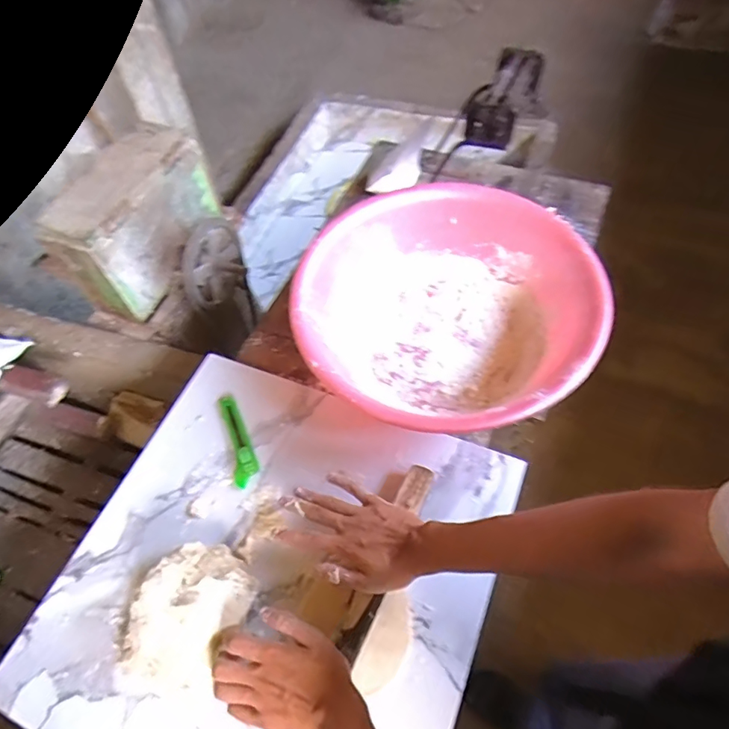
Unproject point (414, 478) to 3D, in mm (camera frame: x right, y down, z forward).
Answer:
(62, 143, 624)

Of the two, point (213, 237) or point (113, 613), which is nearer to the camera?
point (113, 613)

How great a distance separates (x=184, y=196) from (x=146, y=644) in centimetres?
88.6

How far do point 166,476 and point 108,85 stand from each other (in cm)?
150.0

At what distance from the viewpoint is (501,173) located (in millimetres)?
988

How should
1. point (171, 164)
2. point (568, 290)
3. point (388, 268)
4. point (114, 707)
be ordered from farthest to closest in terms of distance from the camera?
point (171, 164)
point (388, 268)
point (568, 290)
point (114, 707)

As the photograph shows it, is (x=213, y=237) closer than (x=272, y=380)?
No

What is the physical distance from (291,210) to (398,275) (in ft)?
5.12

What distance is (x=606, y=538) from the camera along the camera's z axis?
390 mm

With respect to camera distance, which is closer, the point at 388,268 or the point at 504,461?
the point at 504,461

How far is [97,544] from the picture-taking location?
63.6cm

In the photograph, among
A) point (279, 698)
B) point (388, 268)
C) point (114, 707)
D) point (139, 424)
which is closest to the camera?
point (279, 698)

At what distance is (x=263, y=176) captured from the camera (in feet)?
7.14

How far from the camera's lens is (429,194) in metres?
0.80

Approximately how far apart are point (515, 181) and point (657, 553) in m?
0.81

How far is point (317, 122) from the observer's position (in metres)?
2.34

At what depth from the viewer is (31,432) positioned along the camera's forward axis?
115.5 centimetres

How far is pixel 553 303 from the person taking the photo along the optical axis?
2.401ft

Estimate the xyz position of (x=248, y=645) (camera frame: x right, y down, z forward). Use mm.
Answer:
(-116, 280, 493)

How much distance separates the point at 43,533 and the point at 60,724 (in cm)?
61.2

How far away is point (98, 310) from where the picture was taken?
3.469 ft

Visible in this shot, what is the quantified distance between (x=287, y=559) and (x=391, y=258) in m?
0.49

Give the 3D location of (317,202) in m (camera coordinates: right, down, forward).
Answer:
(-0.219, -0.762, 2.338)
